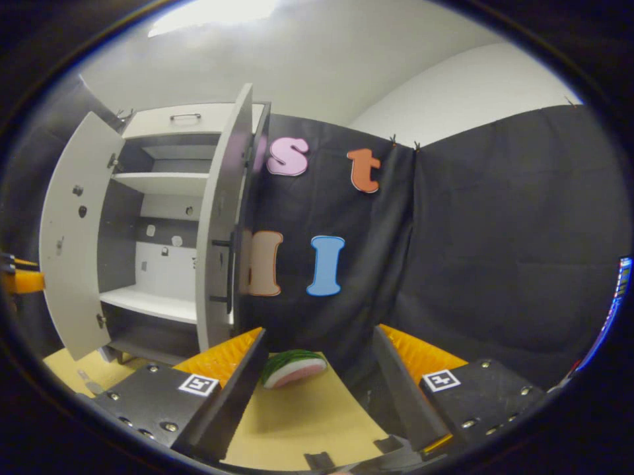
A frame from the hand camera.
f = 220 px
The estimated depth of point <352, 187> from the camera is 102 cm.
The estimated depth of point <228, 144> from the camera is 30 cm.
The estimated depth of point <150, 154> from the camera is 61 cm.
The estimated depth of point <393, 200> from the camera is 109 cm.
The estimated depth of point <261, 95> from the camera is 190 cm.
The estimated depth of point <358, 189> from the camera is 103 cm.
